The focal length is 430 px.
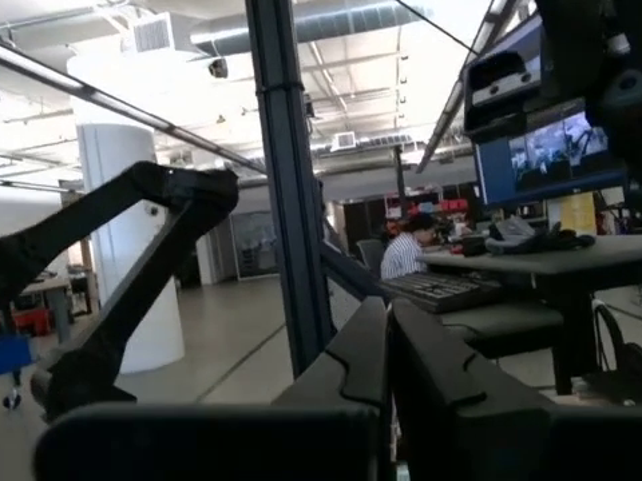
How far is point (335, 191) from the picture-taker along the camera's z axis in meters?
4.960

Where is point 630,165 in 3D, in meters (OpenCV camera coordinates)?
(0.198, -0.048, 0.266)

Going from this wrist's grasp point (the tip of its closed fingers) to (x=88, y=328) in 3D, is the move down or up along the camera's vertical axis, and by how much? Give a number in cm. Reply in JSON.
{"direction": "down", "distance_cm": 7.5}

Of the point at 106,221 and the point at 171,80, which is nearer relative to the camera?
the point at 106,221

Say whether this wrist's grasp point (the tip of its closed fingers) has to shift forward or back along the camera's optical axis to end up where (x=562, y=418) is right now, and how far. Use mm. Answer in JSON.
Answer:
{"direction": "back", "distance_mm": 74}

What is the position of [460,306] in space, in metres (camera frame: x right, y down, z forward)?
(0.260, 0.123, 0.793)

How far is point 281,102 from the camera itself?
1.300 ft

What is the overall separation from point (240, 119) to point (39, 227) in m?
4.548

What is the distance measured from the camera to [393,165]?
4.987 metres

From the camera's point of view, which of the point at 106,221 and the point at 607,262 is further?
the point at 607,262

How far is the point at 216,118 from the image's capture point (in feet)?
15.124

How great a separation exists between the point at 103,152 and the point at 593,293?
141.60 inches

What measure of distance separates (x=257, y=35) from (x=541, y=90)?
0.262 meters

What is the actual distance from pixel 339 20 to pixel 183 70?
1.414m

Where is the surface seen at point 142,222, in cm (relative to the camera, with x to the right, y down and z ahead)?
(-147.0, -14.9, 368.6)

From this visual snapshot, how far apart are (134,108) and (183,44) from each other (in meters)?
0.710

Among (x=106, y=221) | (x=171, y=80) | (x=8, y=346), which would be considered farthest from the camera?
(x=171, y=80)

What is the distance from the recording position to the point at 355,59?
440.4 cm

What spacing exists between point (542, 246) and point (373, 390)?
941 millimetres

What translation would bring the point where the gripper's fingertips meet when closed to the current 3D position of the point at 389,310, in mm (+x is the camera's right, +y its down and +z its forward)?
(-2, -3, -12)

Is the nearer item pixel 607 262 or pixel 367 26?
pixel 607 262

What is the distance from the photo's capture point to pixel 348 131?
498.6cm

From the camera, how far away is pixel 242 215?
17.960 ft

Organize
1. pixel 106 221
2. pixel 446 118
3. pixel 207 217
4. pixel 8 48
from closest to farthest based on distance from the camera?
pixel 106 221, pixel 207 217, pixel 8 48, pixel 446 118

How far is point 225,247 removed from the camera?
18.172ft

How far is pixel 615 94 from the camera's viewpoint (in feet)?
0.690

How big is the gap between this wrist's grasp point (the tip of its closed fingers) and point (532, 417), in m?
0.070
